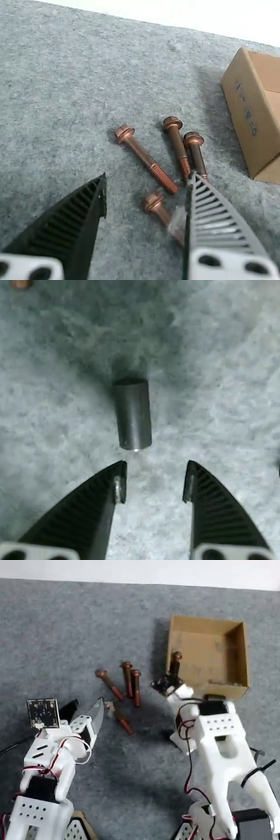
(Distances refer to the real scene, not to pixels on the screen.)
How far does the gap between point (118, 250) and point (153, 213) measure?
1.51 inches

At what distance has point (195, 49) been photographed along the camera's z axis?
1.369 ft

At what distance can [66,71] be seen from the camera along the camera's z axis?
1.015 ft

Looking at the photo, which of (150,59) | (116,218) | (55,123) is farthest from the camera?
(150,59)

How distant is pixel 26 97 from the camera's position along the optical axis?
10.42 inches

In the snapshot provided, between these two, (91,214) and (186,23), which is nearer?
(91,214)

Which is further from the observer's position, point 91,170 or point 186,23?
point 186,23

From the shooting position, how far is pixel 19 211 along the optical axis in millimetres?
182

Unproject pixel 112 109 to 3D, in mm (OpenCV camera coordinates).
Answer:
(-30, -33, 282)

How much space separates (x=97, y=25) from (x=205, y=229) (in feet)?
1.258

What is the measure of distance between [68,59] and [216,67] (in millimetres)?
214

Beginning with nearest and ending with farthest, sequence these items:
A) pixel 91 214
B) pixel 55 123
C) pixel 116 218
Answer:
pixel 91 214 → pixel 116 218 → pixel 55 123

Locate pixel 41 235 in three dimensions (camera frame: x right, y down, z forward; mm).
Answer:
(-33, 32, 86)

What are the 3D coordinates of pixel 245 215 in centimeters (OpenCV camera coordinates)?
(8.9, 6.4, 23.1)

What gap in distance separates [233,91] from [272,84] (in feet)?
0.265

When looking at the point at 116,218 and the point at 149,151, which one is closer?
the point at 116,218

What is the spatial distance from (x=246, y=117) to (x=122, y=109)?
0.132 metres

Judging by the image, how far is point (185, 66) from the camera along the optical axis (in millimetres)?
378

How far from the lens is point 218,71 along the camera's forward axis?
390 millimetres

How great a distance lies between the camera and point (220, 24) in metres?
0.467

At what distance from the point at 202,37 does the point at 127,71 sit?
0.609ft

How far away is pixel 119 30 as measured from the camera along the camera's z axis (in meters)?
0.407

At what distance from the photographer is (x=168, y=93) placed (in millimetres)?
325
